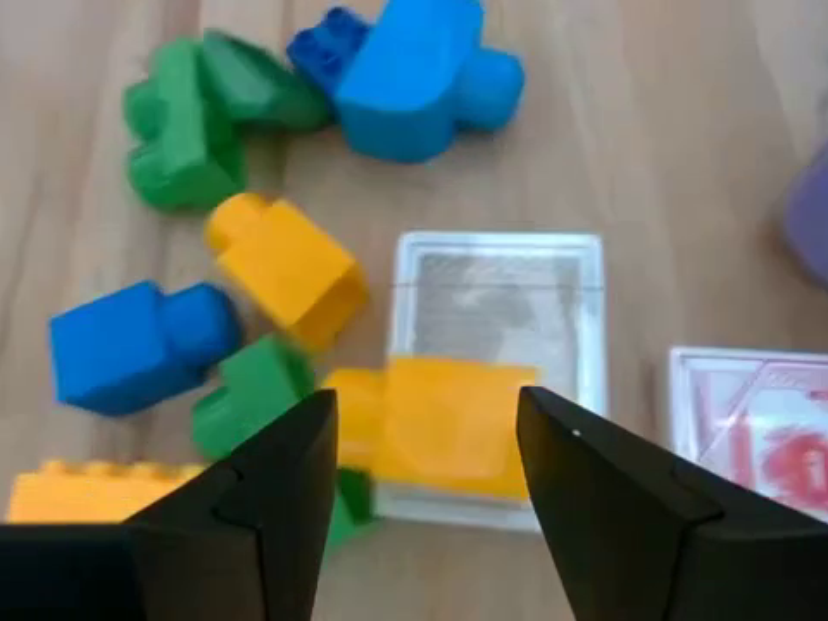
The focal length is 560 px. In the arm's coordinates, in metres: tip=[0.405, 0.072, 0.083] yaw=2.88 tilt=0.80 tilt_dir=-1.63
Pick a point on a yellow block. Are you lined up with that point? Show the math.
Yellow block: at (440, 423)
Going straight down, the gripper lands at: (439, 437)
Gap right in the image ≈ 0.000 m
Gap up in the image ≈ 0.003 m
Image right, in the arm's axes = (cos(yaw), sin(yaw)) = (cos(2.88), sin(2.88)) = (-0.966, 0.259)
Image up, in the arm's axes = (-sin(yaw), cos(yaw)) = (-0.259, -0.966)
Move = gap right · image right + gap up · image up = 0.000 · (-0.966, 0.259) + 0.003 · (-0.259, -0.966) = (-0.001, -0.003) m
Goal = tip + move = (0.405, 0.072) + (-0.001, -0.003) = (0.404, 0.069) m
Length of the move = √((-0.001)² + (-0.003)²) = 0.003 m
Lined up (within 0.02 m)? 0.003 < 0.02, so yes
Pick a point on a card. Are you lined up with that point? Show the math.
Card: at (499, 302)
Going straight down, the gripper lands at: (439, 437)
Gap right in the image ≈ 0.018 m
Gap up in the image ≈ 0.047 m
Image right, in the arm's axes = (cos(yaw), sin(yaw)) = (cos(2.88), sin(2.88)) = (-0.966, 0.259)
Image up, in the arm's axes = (-sin(yaw), cos(yaw)) = (-0.259, -0.966)
Move = gap right · image right + gap up · image up = 0.018 · (-0.966, 0.259) + 0.047 · (-0.259, -0.966) = (-0.030, -0.041) m
Goal = tip + move = (0.405, 0.072) + (-0.030, -0.041) = (0.375, 0.031) m
Length of the move = √((-0.030)² + (-0.041)²) = 0.051 m
Lined up (within 0.02 m)? 0.051 ≥ 0.02, so no
